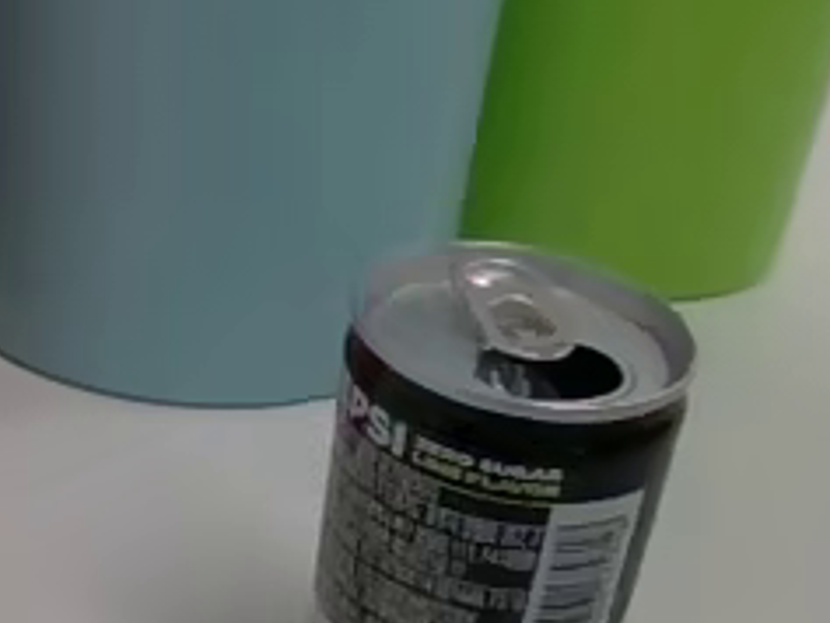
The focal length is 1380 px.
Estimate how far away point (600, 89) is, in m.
0.425
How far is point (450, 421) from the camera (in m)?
0.190
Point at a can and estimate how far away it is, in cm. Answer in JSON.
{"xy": [499, 467], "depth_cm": 19.0}
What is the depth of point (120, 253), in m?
0.348
